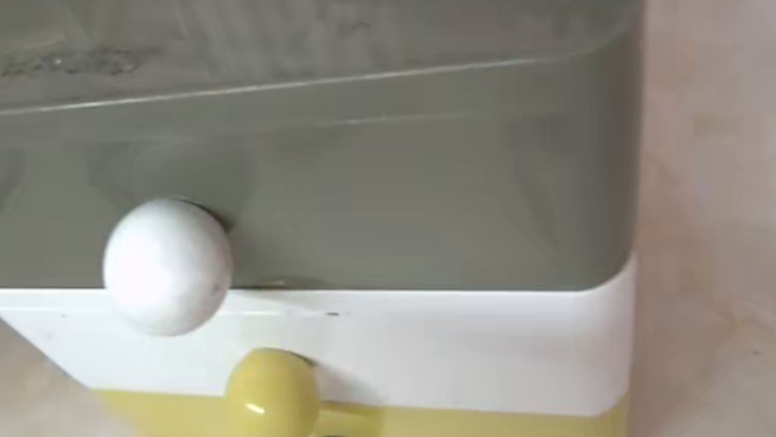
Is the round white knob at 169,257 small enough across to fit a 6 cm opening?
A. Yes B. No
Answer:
A.
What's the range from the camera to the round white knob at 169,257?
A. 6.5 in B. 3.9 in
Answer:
A.
